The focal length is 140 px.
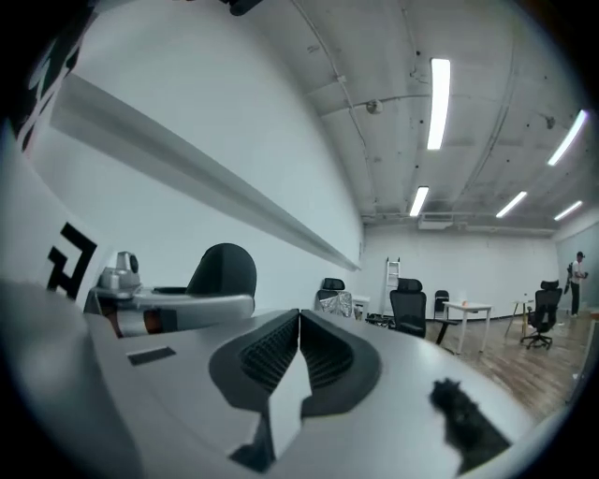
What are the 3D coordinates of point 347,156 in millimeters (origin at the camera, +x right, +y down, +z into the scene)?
(781, -1411, 2191)

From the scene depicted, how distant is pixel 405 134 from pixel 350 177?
128.8 cm

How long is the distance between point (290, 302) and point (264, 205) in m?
0.93

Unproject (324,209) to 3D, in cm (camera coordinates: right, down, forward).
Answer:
(24.7, -33.0, 158.2)

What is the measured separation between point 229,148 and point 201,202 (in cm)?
30.9

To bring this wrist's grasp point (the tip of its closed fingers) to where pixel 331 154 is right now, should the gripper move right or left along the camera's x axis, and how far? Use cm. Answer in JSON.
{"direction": "right", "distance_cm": 43.4}

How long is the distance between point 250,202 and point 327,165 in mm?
1257

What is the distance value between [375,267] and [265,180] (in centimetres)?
446.2

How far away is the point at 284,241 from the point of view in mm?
1219

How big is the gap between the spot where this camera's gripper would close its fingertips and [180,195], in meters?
0.76

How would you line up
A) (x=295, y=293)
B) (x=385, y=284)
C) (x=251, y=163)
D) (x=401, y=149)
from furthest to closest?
(x=385, y=284) → (x=401, y=149) → (x=295, y=293) → (x=251, y=163)

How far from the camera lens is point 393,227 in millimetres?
4179

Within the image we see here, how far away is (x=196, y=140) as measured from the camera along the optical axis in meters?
0.45

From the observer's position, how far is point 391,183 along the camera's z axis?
2.73 metres

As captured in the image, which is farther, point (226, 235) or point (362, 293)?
point (362, 293)

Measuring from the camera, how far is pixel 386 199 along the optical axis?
3.29 m

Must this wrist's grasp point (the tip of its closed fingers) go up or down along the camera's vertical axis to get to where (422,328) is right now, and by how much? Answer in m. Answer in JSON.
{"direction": "down", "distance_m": 0.673}

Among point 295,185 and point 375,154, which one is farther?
point 375,154

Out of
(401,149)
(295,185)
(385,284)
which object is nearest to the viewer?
(295,185)

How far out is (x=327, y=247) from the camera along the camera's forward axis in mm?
1894

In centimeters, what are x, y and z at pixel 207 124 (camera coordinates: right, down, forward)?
(-43.9, -52.2, 47.2)

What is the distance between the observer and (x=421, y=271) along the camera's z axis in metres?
3.42

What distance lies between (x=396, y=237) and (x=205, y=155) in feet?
16.33

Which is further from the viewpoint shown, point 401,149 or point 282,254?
point 401,149

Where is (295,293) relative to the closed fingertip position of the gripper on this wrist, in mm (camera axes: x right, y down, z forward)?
(-67, 504, 1255)

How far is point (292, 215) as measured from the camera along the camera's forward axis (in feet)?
3.44

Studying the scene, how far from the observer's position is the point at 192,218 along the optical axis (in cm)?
58.6
